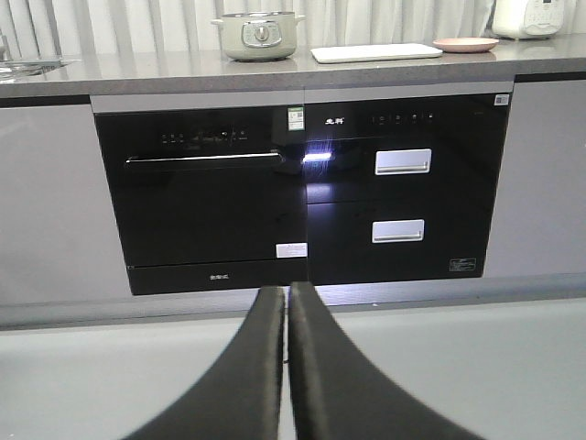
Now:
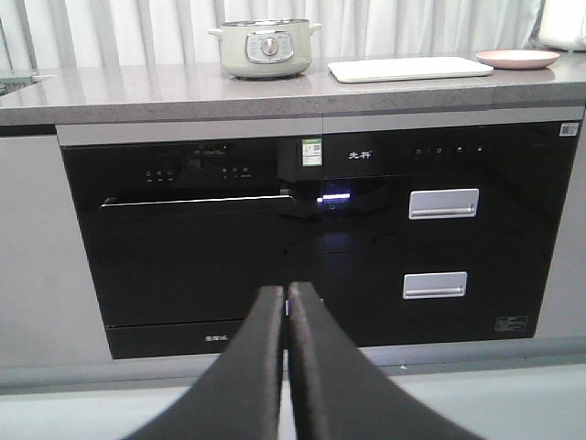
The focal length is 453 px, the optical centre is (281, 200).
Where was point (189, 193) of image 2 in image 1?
[197, 152]
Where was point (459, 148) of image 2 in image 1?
[414, 116]
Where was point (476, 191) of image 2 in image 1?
[429, 151]
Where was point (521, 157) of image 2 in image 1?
[464, 122]
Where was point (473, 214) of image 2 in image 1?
[427, 170]
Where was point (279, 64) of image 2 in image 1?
[270, 48]
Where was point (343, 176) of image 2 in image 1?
[322, 139]
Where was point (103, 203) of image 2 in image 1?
[128, 160]
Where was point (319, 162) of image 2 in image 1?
[302, 127]
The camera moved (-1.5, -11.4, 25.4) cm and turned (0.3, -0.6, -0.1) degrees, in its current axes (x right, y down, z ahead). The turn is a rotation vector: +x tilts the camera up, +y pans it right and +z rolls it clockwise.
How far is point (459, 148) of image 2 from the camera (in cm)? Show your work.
In image 1: (414, 116)
Lens distortion: small
Corrected for the turn = (414, 116) rotated by (-0.3, 0.6, 0.1) degrees = (419, 118)
Disparity in x = 419 - 459 = -40 px
Pixels from centre = 419 - 281 = 138 px
Depth = (focal length · move right - pixels from centre · move ahead) / disparity = (453 · (-1.5) - 138 · 25.4) / (-40) = (-679.5 - 3505.2) / (-40) = -4184.7 / (-40) = 104.6 cm
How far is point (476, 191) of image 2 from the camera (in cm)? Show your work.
In image 1: (429, 151)
Lens distortion: small
Corrected for the turn = (429, 151) rotated by (-0.3, 0.6, 0.1) degrees = (434, 153)
Disparity in x = 434 - 476 = -42 px
Pixels from centre = 434 - 281 = 153 px
Depth = (focal length · move right - pixels from centre · move ahead) / disparity = (453 · (-1.5) - 153 · 25.4) / (-42) = (-679.5 - 3886.2) / (-42) = -4565.7 / (-42) = 108.7 cm
